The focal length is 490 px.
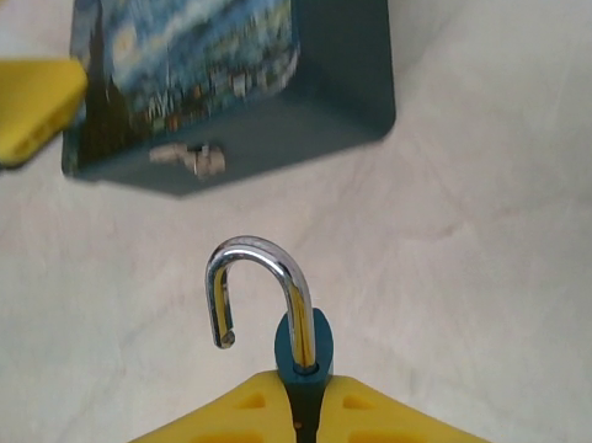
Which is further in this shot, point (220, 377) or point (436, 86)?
point (220, 377)

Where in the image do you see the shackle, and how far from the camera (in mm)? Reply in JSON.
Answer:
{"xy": [257, 247], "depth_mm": 82}

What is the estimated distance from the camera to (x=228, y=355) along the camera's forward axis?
270 mm

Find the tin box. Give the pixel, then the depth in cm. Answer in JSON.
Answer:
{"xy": [219, 36], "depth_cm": 19.5}

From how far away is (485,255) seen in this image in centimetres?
18.8

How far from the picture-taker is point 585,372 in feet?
0.529

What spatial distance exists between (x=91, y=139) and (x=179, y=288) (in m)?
0.106

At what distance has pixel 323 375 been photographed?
0.280ft

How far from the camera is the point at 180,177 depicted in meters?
0.271

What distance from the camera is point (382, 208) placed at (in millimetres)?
221

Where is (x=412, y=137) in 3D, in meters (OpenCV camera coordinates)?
(0.052, -0.038, 0.217)

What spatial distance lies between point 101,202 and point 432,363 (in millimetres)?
296

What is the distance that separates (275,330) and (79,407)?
0.207 m

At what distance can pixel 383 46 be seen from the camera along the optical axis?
0.724 ft

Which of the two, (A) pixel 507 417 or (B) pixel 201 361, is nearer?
(A) pixel 507 417

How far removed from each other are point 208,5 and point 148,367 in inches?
8.90

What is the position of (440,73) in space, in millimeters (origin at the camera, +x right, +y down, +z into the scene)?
(64, -66, 213)

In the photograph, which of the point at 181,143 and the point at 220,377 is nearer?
the point at 181,143

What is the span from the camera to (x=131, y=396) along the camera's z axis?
32.3cm

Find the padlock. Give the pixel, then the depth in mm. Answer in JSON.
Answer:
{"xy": [304, 350], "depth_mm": 86}
